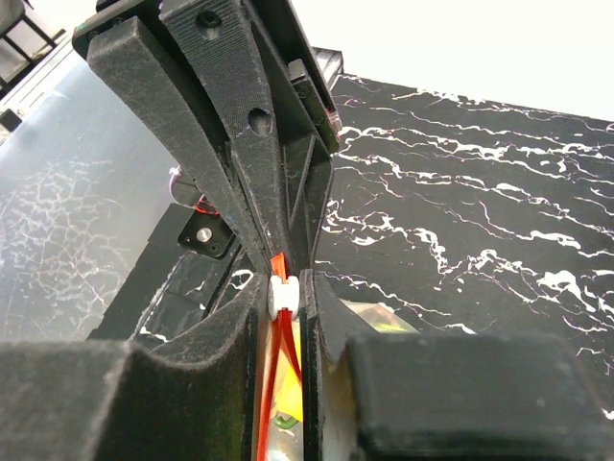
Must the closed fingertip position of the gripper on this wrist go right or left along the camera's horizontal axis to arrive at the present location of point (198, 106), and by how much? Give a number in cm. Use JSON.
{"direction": "left", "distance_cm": 3.1}

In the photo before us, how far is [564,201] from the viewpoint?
45.3cm

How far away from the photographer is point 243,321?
0.09 m

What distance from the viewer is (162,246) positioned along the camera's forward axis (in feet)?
1.62

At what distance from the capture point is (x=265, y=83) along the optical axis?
12.5cm

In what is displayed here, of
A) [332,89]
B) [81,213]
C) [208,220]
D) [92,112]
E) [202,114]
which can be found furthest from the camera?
[92,112]

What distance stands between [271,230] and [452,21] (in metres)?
0.51

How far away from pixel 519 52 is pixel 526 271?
0.991ft

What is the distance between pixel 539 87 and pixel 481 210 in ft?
0.71

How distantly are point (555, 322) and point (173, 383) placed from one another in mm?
448

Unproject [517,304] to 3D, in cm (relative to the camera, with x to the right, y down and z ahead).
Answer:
(22.5, 7.6, 40.1)

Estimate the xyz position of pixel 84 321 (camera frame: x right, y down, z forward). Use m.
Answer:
(-0.272, 0.106, 0.457)

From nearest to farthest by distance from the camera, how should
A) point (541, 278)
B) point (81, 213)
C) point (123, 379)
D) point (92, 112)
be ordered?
point (123, 379) → point (541, 278) → point (81, 213) → point (92, 112)

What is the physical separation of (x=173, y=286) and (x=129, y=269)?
0.07 meters

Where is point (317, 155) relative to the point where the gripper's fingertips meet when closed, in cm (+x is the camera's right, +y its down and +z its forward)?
(1.3, -5.5, 3.4)

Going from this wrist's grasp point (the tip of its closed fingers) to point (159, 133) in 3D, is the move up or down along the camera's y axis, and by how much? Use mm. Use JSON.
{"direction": "up", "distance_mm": 53}

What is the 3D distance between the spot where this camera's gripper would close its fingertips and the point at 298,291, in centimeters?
1.9

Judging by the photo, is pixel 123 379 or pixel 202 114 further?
pixel 202 114

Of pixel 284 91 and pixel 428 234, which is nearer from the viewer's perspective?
pixel 284 91

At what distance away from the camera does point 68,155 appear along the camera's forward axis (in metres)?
0.61

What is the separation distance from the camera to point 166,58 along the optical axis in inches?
4.90

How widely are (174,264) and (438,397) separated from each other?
0.48 metres

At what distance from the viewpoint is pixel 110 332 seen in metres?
0.44

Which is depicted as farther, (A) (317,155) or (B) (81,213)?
(B) (81,213)

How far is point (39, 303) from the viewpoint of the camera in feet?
1.57

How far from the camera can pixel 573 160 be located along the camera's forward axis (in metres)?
0.48

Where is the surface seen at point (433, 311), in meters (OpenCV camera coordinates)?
(0.137, 0.084, 0.410)
